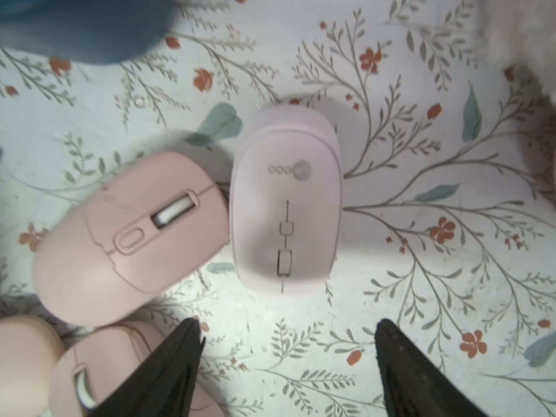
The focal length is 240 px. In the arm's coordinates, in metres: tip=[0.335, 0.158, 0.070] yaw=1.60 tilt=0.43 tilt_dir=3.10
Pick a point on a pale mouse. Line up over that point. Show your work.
Pale mouse: at (286, 199)
Where the gripper would land: (286, 293)
Offset right in the image ≈ -0.001 m
Offset up in the image ≈ 0.049 m
Image right, in the arm's axes = (cos(yaw), sin(yaw)) = (cos(1.60), sin(1.60)) = (-0.029, 1.000)
Image up, in the arm's axes = (-sin(yaw), cos(yaw)) = (-1.000, -0.029)
Move = offset right · image right + offset up · image up = -0.001 · (-0.029, 1.000) + 0.049 · (-1.000, -0.029) = (-0.049, -0.002) m
Goal = tip + move = (0.335, 0.158) + (-0.049, -0.002) = (0.286, 0.156) m
Length of the move = √((-0.049)² + (-0.002)²) = 0.049 m
Lined up before the move (within 0.02 m)? 0.049 ≥ 0.02, so no
